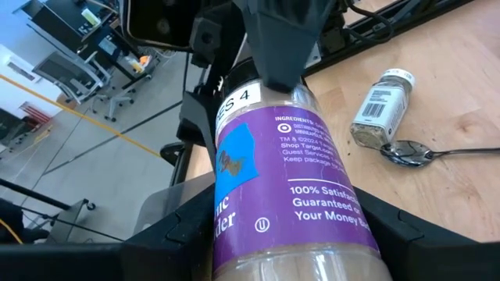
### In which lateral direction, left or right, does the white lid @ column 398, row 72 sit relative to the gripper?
right

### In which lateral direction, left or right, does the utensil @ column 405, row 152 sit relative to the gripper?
right

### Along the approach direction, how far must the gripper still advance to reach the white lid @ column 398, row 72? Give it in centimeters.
roughly 24.6 cm

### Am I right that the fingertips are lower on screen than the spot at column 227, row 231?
no

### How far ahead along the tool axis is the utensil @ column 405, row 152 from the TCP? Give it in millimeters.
roughly 177 mm

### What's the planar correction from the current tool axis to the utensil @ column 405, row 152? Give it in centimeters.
right: 16.9 cm, then down: 5.6 cm

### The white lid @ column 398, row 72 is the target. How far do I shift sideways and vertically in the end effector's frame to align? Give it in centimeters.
right: 18.2 cm, then up: 2.9 cm

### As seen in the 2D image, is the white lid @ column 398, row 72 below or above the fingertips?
above

